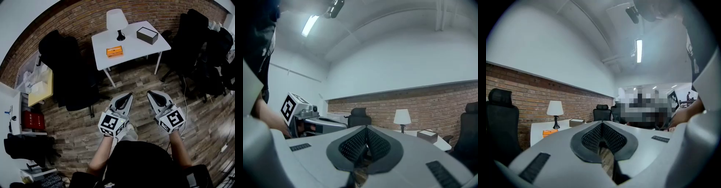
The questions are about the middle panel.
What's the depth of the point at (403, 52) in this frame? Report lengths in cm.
It's about 93.4 cm away.
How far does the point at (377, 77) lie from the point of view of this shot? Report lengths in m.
About 1.142 m from the camera.
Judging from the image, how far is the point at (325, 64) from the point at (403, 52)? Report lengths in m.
approx 2.902 m
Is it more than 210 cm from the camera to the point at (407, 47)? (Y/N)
N
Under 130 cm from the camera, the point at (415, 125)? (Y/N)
Y
